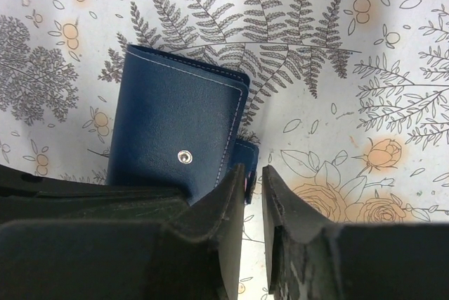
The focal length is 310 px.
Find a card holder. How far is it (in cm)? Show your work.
Position in the image: (182, 99)
Opposite edges: (163, 184), (189, 60)
Size in the image = sqrt((189 - 163)^2 + (184 - 60)^2) = 127 px
True size ≈ 7.4 cm
Distance = focal length * true size / size in the image = 310 * 7.4 / 127 = 18.1 cm
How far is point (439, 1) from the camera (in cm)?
15.7
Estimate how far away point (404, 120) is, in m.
0.171
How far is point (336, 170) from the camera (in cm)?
18.4
